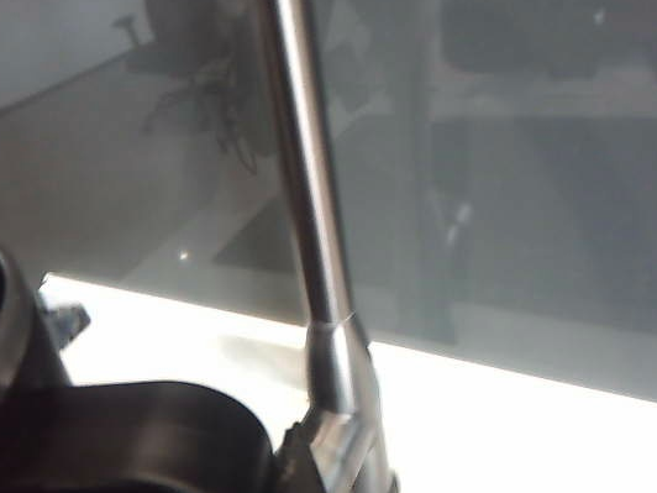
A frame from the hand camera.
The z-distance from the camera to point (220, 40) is 0.295 m.
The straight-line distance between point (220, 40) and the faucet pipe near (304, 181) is 0.110 m.
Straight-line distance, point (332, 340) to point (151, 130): 0.178 m.
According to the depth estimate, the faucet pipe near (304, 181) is 0.238 m from the camera.
